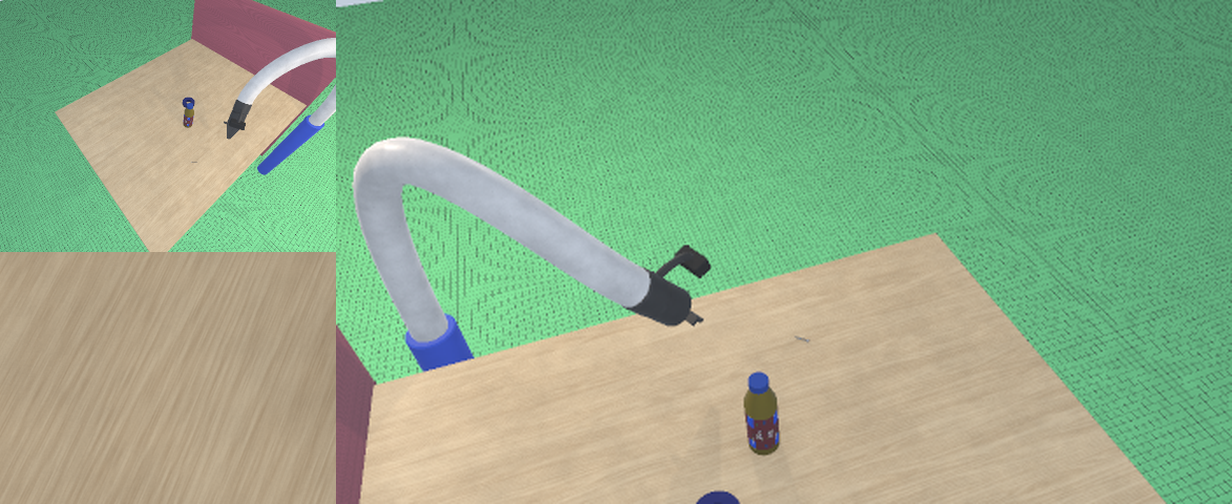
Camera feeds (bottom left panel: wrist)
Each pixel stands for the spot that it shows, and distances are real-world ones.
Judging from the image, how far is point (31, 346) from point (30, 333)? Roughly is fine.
5 mm.
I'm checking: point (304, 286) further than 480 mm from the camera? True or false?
False.
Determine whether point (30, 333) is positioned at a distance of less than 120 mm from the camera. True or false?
False.
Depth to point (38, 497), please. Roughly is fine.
186 mm.
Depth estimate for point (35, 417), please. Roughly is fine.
191 mm.
